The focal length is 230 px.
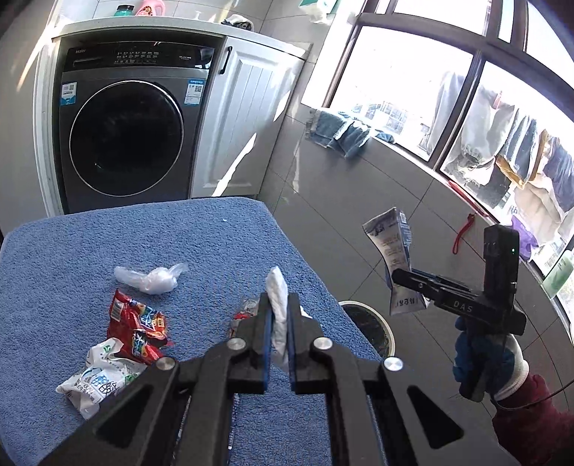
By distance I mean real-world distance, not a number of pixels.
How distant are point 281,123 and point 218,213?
0.81 metres

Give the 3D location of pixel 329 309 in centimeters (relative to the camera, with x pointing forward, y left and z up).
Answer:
(35.1, -6.9, -12.3)

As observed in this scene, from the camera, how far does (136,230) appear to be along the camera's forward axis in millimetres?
334

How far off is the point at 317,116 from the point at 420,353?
99.9cm

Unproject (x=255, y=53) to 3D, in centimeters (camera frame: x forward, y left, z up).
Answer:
(73.3, 12.2, 74.8)

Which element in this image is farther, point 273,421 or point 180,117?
point 180,117

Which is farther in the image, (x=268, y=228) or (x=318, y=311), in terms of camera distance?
(x=268, y=228)

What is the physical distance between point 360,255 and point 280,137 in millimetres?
694

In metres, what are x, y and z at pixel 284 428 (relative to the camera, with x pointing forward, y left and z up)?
(0.187, 0.001, -0.218)

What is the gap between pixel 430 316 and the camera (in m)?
0.60

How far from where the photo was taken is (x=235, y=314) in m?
0.28

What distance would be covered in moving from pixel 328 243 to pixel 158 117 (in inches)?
33.21

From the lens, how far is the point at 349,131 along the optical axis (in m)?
0.76

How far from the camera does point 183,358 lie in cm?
21.7

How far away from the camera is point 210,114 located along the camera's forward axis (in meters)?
0.83

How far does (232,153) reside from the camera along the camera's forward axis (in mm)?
1032

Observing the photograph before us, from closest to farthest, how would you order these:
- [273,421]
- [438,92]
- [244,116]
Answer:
[273,421] < [438,92] < [244,116]

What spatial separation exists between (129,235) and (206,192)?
2.709ft

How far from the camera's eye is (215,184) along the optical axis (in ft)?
3.62

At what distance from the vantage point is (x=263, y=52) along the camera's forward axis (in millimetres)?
743

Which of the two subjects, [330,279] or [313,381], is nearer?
[313,381]

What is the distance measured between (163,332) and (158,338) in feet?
0.04

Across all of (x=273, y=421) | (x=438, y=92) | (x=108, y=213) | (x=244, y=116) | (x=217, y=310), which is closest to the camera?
(x=273, y=421)
